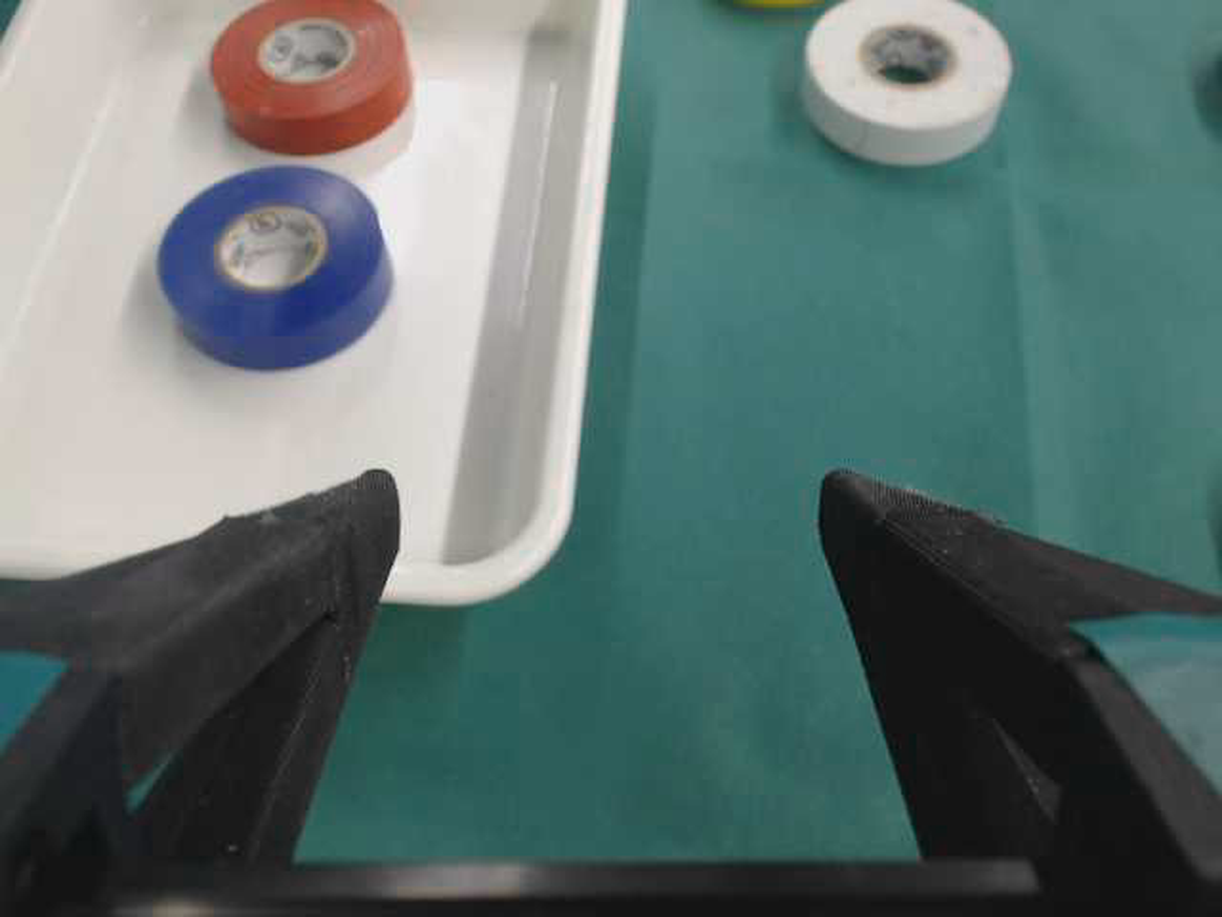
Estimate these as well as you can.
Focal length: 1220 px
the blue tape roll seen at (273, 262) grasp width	73 mm
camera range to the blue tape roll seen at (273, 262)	419 mm
